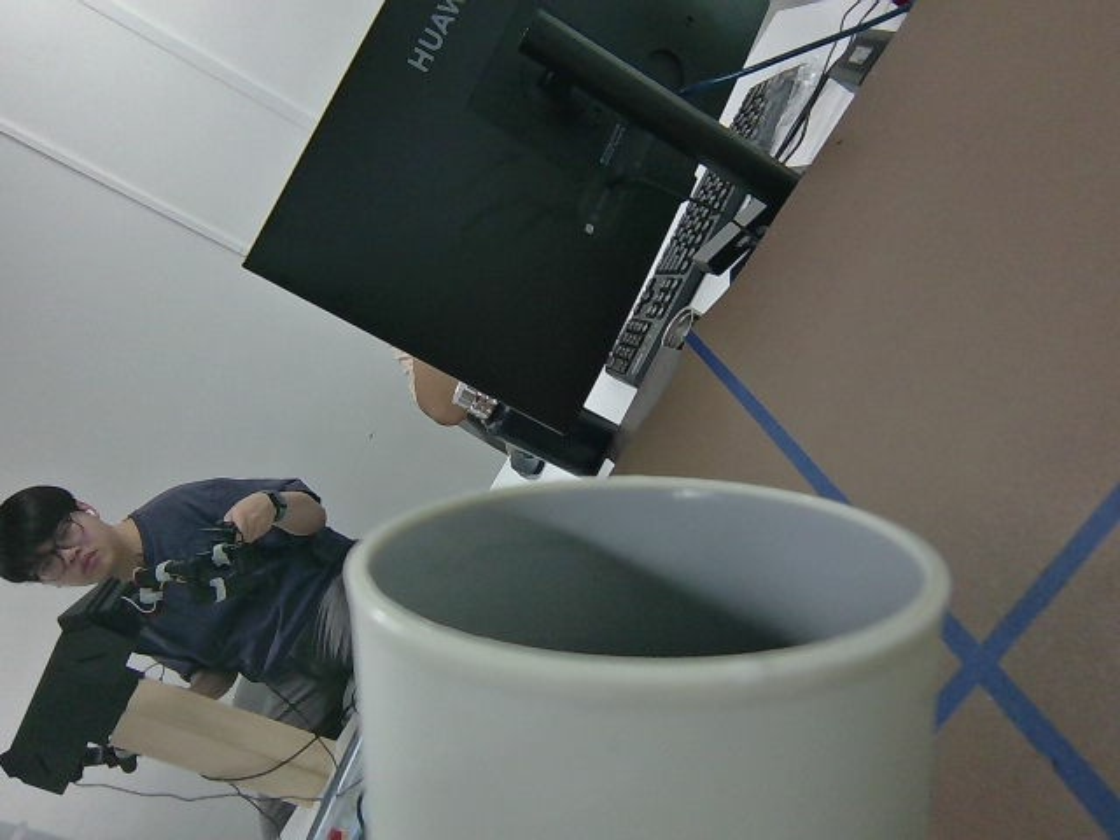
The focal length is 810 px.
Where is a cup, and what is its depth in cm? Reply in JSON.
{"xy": [511, 725], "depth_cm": 8.8}
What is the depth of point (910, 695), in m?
0.096
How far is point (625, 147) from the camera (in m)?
0.749
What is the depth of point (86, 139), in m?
2.285
